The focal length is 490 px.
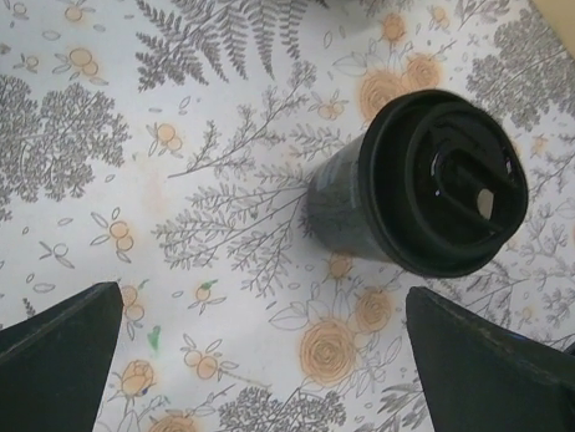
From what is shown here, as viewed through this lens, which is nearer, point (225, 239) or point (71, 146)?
point (71, 146)

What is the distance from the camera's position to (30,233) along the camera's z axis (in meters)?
0.245

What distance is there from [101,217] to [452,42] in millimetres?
283

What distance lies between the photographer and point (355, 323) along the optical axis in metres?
0.315

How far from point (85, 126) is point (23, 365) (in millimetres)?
199

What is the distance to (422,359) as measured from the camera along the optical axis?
0.135m

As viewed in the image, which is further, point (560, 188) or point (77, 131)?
point (560, 188)

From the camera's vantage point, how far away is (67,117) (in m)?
0.258

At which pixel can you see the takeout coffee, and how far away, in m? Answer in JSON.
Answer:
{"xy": [426, 184], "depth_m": 0.218}

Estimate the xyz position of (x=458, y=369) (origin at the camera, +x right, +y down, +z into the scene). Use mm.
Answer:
(39, 35, 111)

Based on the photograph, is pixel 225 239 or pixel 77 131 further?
pixel 225 239

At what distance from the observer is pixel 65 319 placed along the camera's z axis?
0.108m

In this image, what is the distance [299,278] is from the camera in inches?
11.92

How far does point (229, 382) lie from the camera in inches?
10.92

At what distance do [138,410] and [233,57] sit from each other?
21.2 cm

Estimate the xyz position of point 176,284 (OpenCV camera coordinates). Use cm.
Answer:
(-6.3, 3.9, 27.2)

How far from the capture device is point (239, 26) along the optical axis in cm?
30.5

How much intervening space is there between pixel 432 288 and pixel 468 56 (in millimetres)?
179
